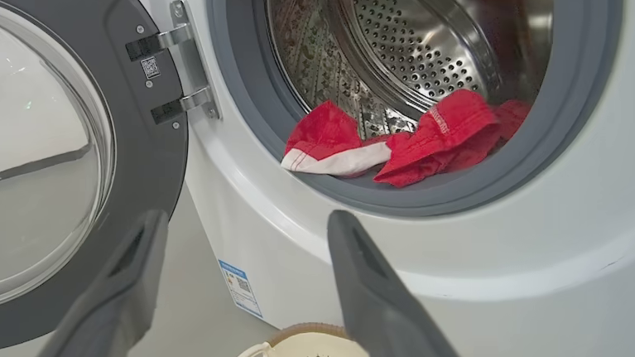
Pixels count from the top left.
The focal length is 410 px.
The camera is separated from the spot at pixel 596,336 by 32.0 cm.
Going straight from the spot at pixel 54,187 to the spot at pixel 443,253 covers 37.4 cm.
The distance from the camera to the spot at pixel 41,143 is 34.5 cm.
